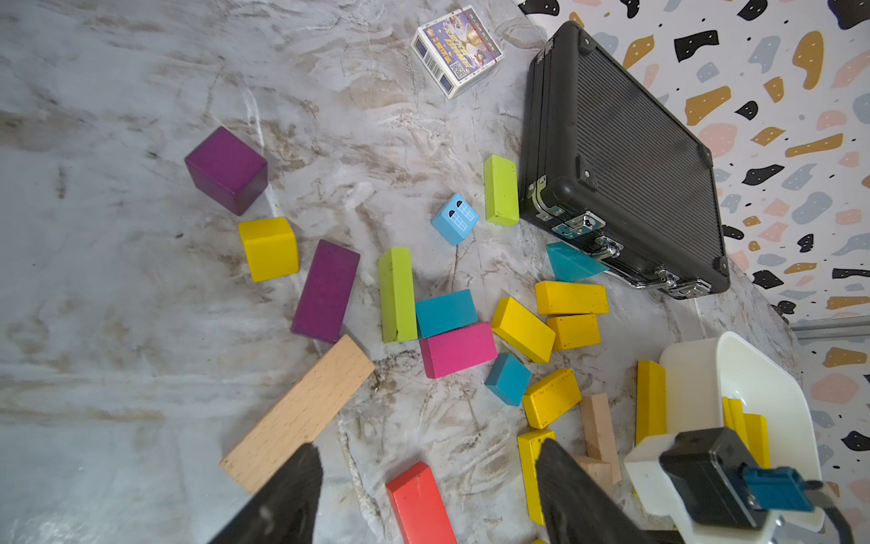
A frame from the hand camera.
**In a top-to-bottom list of what's in the photo, would the red rectangular wooden block at column 419, row 504 be placed ahead of the purple wooden cube at column 226, row 169? Return JSON.**
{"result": "no"}

**In the camera view, is neither 'the gripper is left of the purple wooden cube at column 226, row 169' nor 'the purple wooden cube at column 226, row 169 is right of the gripper' false? Return JSON.**
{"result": "no"}

**After a horizontal flip of the picture, would the red rectangular wooden block at column 419, row 504 sit further to the right or left than the purple wooden cube at column 226, row 169? Return JSON.**
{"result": "left"}

